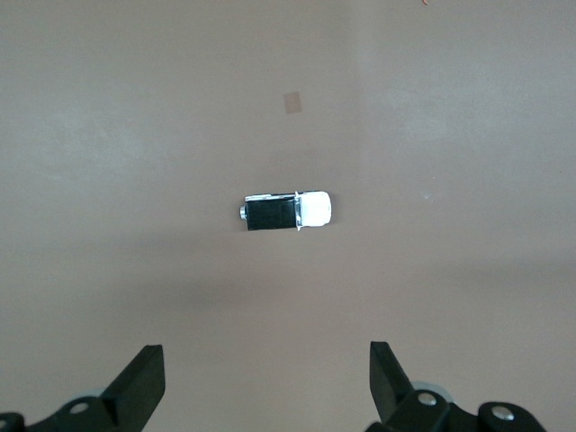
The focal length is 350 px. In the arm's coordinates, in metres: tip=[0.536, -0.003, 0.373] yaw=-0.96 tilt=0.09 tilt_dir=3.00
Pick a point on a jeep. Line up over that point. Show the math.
Jeep: at (288, 212)
Spot straight below the gripper: (298, 226)
Gap right in the image ≈ -0.014 m
Gap up in the image ≈ 0.020 m
Image right, in the arm's axes = (cos(yaw), sin(yaw)) = (cos(-0.96), sin(-0.96)) = (0.574, -0.819)
Image up, in the arm's axes = (-sin(yaw), cos(yaw)) = (0.819, 0.574)
Move = gap right × image right + gap up × image up = -0.014 × (0.574, -0.819) + 0.020 × (0.819, 0.574) = (0.008, 0.023) m
Target = tip + move = (0.536, -0.003) + (0.008, 0.023) = (0.544, 0.020) m
Length of the move = √(0.008² + 0.023²) = 0.024 m
Already lined up (within 0.02 m)? 0.024 ≥ 0.02, so no
